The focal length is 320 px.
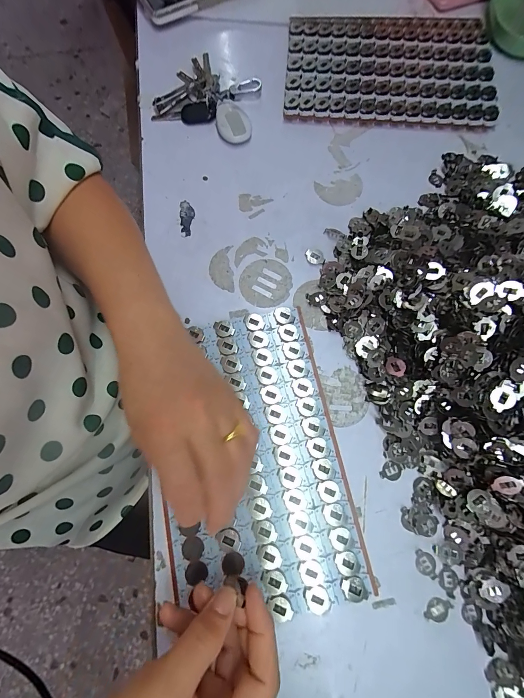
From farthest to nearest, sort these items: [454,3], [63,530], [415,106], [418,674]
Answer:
1. [454,3]
2. [415,106]
3. [63,530]
4. [418,674]

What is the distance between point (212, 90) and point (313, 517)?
0.483 meters

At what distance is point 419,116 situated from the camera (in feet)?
1.202

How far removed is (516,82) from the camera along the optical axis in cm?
37.9

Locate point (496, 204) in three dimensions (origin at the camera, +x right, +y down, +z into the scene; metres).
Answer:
(0.231, -0.143, 0.312)

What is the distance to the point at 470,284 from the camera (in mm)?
273

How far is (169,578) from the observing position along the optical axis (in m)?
0.255

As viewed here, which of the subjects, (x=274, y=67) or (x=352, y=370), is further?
(x=274, y=67)

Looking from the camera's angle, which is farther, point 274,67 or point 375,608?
point 274,67

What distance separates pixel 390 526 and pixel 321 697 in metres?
0.130

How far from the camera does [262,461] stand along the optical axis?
0.278 metres

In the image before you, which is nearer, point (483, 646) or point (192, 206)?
point (483, 646)

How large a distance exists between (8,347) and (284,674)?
0.306 meters

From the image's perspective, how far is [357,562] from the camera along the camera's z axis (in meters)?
0.254

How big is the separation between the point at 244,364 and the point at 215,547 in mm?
156

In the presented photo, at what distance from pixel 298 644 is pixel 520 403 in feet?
0.830

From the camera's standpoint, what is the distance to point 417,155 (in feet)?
1.176

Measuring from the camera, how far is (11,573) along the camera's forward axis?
911 mm

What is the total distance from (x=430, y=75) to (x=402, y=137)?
0.292 ft

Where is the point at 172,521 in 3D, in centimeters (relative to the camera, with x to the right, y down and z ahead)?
(-7.5, 14.4, 26.4)

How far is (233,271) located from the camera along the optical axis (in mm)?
330

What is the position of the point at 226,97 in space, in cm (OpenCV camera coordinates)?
(-4.5, -31.3, 39.3)

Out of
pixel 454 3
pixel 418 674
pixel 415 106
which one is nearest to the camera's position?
pixel 418 674
